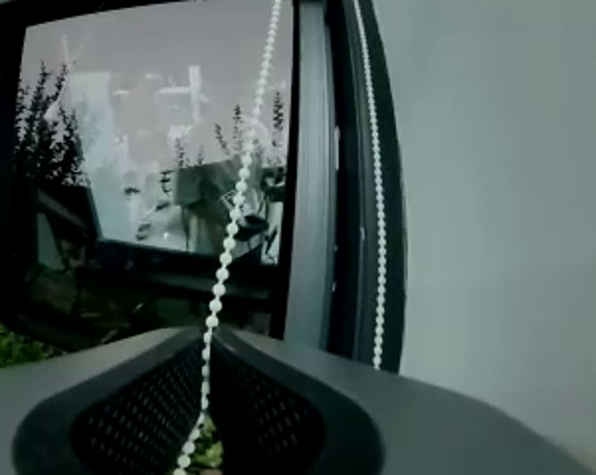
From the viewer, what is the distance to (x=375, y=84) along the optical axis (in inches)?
10.13

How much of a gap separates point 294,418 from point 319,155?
240 mm

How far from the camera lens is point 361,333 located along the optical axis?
0.220m

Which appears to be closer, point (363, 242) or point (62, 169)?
point (363, 242)

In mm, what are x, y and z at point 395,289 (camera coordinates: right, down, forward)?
(71, 38, 224)

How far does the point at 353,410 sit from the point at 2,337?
37.44 inches

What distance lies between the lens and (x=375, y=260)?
22.8 centimetres

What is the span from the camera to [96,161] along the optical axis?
1.518 feet

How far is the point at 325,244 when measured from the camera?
26.6cm

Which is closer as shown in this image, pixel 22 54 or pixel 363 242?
pixel 363 242

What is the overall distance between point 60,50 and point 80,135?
196mm

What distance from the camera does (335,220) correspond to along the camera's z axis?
273 mm

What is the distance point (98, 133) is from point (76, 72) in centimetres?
14.2

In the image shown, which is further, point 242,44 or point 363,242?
point 242,44

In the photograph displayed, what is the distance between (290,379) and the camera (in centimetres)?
7.8

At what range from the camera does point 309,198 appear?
0.890 feet

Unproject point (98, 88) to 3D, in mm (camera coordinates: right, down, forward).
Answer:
(-369, -280, 433)
